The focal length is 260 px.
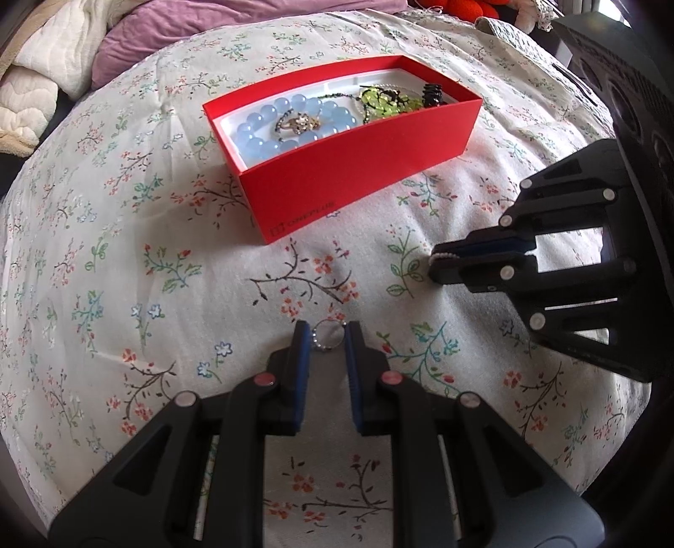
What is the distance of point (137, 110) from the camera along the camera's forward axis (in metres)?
0.213

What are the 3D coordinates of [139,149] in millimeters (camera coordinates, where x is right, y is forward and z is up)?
(-185, 189, 115)

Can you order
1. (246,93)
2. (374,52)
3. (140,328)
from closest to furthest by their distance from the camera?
(140,328) → (246,93) → (374,52)

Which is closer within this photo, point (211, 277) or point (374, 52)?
point (211, 277)

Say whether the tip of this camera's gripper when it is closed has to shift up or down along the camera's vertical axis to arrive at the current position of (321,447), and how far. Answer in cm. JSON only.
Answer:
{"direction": "down", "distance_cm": 4.6}

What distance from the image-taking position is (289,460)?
0.300ft

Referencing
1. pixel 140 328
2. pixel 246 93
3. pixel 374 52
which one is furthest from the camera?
pixel 374 52

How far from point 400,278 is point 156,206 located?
0.579ft

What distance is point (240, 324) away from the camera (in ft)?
0.408

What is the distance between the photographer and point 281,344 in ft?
0.398

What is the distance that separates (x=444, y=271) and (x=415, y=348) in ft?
0.141

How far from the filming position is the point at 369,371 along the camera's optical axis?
0.083 metres

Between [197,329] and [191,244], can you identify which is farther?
[191,244]

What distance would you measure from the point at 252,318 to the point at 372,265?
0.069m

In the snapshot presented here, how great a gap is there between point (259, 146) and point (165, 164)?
11.6 centimetres

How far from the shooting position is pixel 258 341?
121 mm

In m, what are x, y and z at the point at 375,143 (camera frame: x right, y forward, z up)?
(0.026, 0.126, 0.065)

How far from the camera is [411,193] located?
0.159 m

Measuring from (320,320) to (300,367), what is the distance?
4.3cm

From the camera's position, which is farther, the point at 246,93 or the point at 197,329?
the point at 246,93

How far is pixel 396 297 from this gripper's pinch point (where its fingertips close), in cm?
4.1

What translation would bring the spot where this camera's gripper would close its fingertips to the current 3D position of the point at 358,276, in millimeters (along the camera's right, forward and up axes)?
(17, 7, 29)

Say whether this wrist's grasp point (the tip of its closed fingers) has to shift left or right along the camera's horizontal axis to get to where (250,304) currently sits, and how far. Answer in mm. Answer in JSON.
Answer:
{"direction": "left", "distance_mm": 39}

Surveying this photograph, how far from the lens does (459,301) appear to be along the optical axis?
12.9 centimetres

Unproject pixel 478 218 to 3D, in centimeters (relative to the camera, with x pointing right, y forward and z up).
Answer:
(10.0, 14.7, 3.1)

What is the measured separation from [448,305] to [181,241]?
0.165 m

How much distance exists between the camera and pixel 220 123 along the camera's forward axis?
0.143 m
